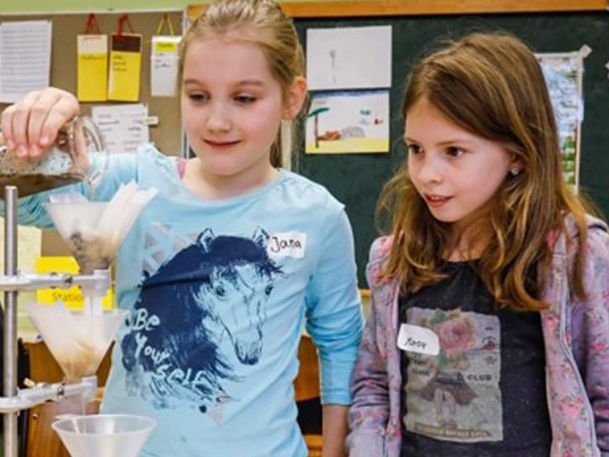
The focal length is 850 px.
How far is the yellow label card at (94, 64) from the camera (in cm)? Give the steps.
Edge pixels: (92, 33), (92, 102)
Physical size ~ 30.0 cm
Size in the image = 102 - 33 = 69 px
Distance from the camera = focal length * physical size / size in the image = 850 * 30.0 / 69 = 369.6 cm
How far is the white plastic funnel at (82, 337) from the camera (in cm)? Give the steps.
Edge pixels: (29, 316), (124, 316)
Physical size ~ 10.4 cm
Size in the image = 124 - 29 = 95 px
Distance from the camera = focal length * physical size / size in the image = 850 * 10.4 / 95 = 93.1 cm
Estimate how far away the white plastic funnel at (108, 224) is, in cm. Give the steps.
Edge pixels: (50, 197), (153, 197)
Physical size ~ 12.0 cm
Size in the image = 153 - 50 = 103 px
Distance from the camera = focal length * physical size / size in the image = 850 * 12.0 / 103 = 99.0 cm
